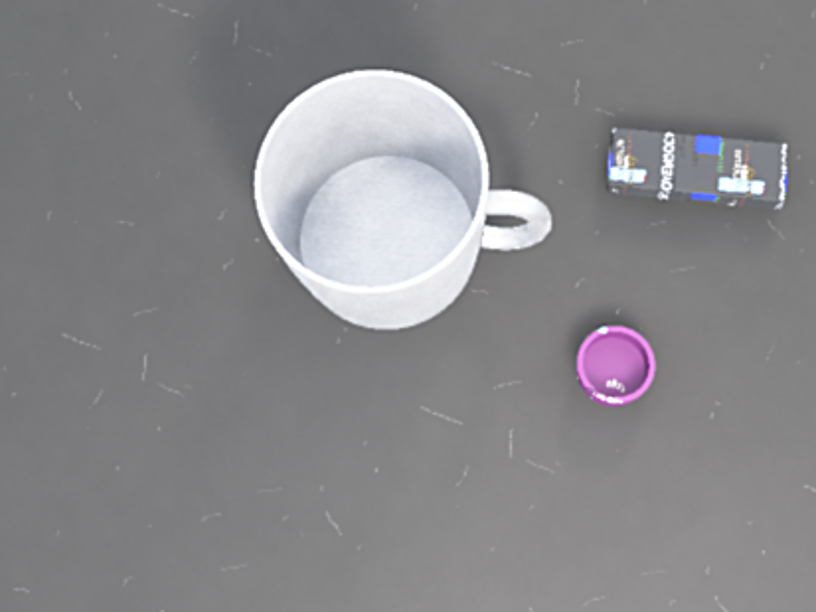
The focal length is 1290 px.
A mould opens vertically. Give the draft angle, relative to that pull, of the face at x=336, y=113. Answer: about 2 degrees
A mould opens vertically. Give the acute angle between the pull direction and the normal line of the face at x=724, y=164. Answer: about 0 degrees
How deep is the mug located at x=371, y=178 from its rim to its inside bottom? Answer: about 9.2 centimeters
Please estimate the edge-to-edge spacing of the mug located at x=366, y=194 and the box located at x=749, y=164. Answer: about 4.8 centimeters
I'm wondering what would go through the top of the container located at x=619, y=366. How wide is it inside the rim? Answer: about 3.0 centimeters
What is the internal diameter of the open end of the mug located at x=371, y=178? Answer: about 9.2 centimeters
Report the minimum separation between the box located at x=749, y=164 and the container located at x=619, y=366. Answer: about 6.8 centimeters
